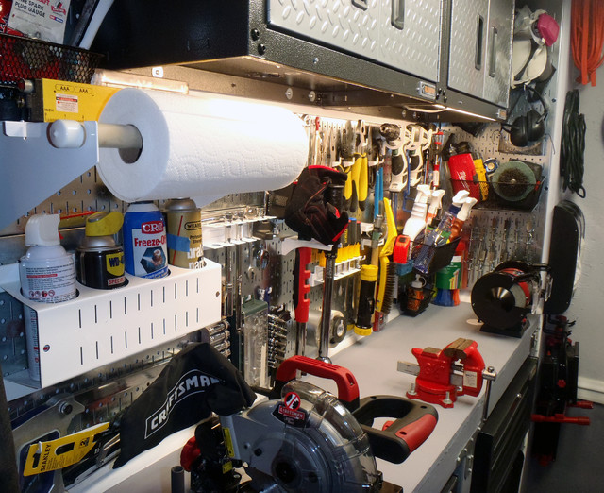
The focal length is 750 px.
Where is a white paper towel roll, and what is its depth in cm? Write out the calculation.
Position in the image: (201, 146)
Edge pixels: (103, 148), (307, 146)
Size in the image = √((307 − 103)² + (148 − 146)²) = 204 px
True size ≈ 26.9 cm
Depth = focal length × true size / size in the image = 750 × 26.9 / 204 = 98.9 cm
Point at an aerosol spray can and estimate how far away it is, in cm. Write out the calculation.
Position in the image: (43, 277)
Edge pixels: (34, 379), (49, 214)
Size in the image = √((49 − 34)² + (379 − 214)²) = 166 px
True size ≈ 21.9 cm
Depth = focal length × true size / size in the image = 750 × 21.9 / 166 = 98.9 cm
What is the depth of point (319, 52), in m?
1.083
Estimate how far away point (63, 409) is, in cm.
107.7
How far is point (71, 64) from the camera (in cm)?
107.3
